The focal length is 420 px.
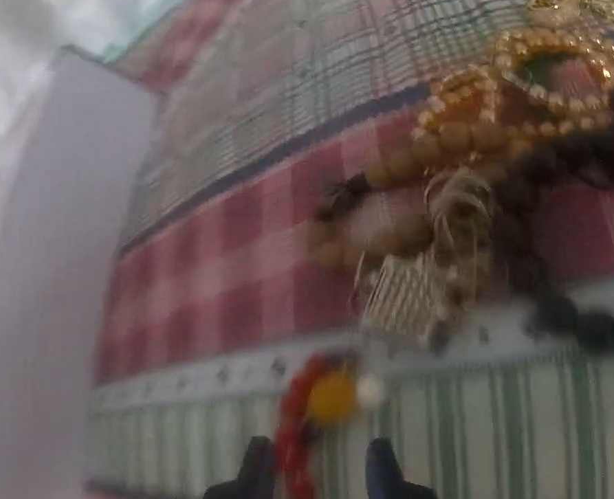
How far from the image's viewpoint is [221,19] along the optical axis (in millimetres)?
309

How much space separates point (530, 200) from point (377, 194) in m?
0.061

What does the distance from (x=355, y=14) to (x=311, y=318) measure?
0.545ft

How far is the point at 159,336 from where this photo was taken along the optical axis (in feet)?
0.732

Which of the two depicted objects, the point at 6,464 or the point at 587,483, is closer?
the point at 587,483

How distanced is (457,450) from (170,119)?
288mm

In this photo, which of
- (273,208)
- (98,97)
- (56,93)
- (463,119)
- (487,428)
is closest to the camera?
(487,428)

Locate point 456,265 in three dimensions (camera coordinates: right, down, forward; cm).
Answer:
(4.5, 0.4, 12.3)

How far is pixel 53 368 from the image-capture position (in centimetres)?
24.3

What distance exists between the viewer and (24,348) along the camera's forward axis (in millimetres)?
227

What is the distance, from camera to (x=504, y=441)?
0.105 metres

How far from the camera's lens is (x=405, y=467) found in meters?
0.120

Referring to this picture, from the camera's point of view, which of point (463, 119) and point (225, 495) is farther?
point (463, 119)

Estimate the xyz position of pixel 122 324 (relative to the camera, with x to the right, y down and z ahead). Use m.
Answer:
(-0.122, 0.045, 0.256)

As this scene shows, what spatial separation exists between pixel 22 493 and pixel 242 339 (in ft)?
0.684

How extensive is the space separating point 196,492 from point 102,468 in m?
0.110

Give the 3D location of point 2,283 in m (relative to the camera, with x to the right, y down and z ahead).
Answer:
(-0.194, 0.011, 0.219)

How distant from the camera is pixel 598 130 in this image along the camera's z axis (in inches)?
4.15

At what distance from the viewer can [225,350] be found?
0.186 meters

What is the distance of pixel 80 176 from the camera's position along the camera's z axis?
26.7 centimetres

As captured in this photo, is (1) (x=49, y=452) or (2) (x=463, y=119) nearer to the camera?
(2) (x=463, y=119)

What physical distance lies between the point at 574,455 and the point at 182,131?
11.21 inches

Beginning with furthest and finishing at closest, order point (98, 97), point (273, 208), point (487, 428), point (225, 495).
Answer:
point (98, 97)
point (273, 208)
point (487, 428)
point (225, 495)
